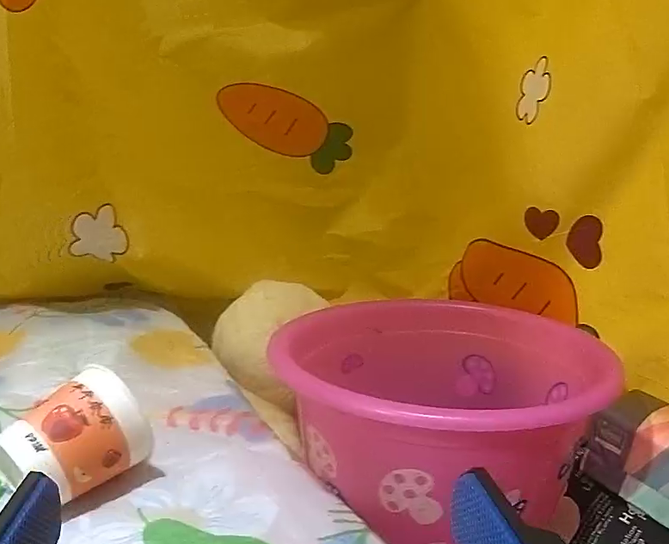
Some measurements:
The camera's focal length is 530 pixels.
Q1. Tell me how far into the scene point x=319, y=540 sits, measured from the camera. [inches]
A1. ~10 in

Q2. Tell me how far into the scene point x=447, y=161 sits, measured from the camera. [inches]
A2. ~24 in

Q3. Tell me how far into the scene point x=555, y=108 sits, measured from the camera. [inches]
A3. ~18 in

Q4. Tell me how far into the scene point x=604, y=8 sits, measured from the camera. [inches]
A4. ~16 in

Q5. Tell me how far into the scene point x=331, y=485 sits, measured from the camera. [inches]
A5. ~12 in

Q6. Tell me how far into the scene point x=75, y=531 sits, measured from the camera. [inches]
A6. ~10 in

